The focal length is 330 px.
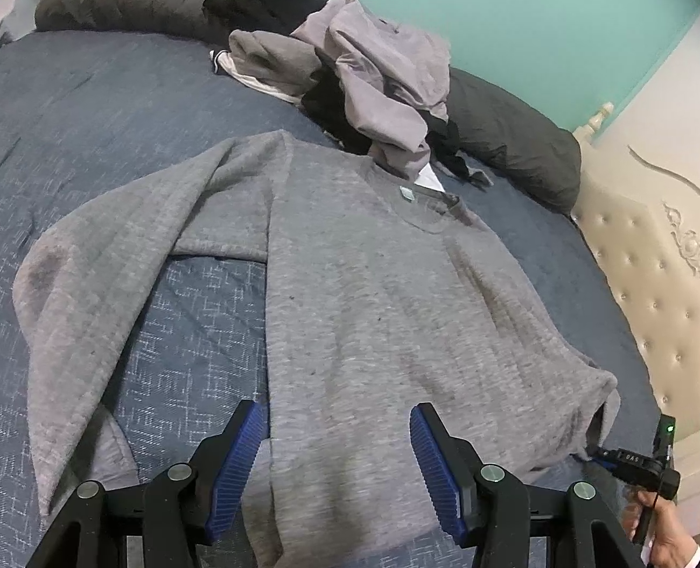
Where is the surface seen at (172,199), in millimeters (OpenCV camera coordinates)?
(-140, -71, 234)

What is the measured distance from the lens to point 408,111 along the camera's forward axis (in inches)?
19.24

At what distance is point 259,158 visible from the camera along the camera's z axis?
0.336 meters

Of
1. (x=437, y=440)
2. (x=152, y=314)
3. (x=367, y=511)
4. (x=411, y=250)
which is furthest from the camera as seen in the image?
(x=411, y=250)

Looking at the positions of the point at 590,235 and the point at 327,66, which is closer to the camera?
the point at 327,66

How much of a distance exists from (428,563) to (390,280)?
26.6 centimetres

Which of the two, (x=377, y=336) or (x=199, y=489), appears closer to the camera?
(x=199, y=489)

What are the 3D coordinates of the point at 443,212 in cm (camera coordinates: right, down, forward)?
(15.4, -11.9, 52.7)

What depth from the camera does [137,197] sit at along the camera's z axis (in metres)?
0.217

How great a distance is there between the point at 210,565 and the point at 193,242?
0.762ft

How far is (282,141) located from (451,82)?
2.207ft

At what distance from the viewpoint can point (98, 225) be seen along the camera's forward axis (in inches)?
6.96

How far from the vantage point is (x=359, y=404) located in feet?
0.748

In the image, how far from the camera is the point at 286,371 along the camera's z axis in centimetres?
22.3

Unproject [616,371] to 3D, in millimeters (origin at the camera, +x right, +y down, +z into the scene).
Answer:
(671, 193, 612)

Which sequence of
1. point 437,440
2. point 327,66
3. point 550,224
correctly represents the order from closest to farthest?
point 437,440 < point 327,66 < point 550,224

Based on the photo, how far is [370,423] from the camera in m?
0.219

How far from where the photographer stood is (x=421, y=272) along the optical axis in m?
0.371

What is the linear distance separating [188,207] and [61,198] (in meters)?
0.134

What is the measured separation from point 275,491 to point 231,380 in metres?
0.081

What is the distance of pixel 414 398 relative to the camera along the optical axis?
10.13 inches

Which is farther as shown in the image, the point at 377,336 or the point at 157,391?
the point at 377,336

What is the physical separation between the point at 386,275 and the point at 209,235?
6.89 inches
